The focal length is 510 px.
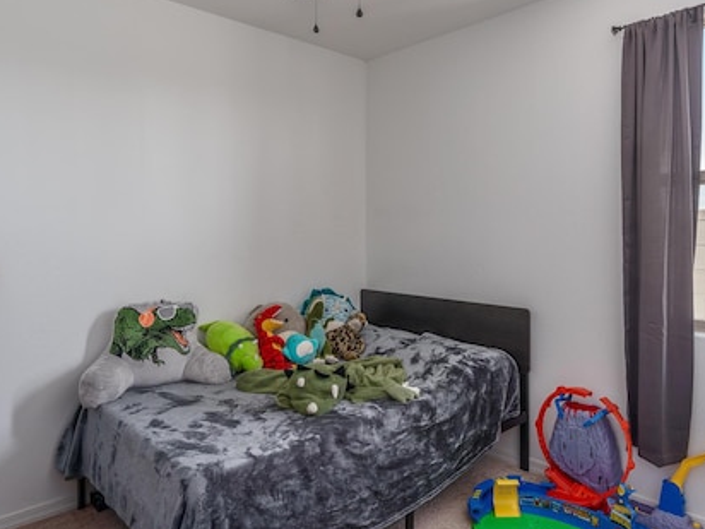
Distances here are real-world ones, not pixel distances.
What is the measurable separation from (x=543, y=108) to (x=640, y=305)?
1.18m

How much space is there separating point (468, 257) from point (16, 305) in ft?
7.76

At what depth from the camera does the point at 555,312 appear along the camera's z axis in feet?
8.94

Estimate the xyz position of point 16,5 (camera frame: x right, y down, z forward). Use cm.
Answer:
(-155, -121, 247)

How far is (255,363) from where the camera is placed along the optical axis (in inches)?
111

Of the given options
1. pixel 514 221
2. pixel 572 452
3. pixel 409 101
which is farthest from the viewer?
pixel 409 101

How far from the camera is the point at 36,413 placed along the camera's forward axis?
8.63 feet

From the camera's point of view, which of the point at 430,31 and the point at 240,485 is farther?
the point at 430,31

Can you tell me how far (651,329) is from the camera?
2.22m

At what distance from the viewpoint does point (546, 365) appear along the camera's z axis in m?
2.78

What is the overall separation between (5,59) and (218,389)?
182 cm

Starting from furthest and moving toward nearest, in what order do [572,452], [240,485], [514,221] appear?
[514,221] → [572,452] → [240,485]

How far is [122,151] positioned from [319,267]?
1.44m

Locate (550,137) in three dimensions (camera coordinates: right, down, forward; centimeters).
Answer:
(110, -70, 269)

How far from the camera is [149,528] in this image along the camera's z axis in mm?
1898

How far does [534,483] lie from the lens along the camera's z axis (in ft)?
8.61

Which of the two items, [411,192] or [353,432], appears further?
[411,192]

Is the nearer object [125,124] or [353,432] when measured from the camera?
[353,432]

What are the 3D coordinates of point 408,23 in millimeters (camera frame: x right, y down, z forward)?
(352, -1499, 3059)

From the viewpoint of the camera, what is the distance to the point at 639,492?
8.06 feet

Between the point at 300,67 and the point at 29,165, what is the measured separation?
172 centimetres

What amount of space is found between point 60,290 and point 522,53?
2732 mm

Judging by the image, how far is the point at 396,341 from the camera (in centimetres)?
296
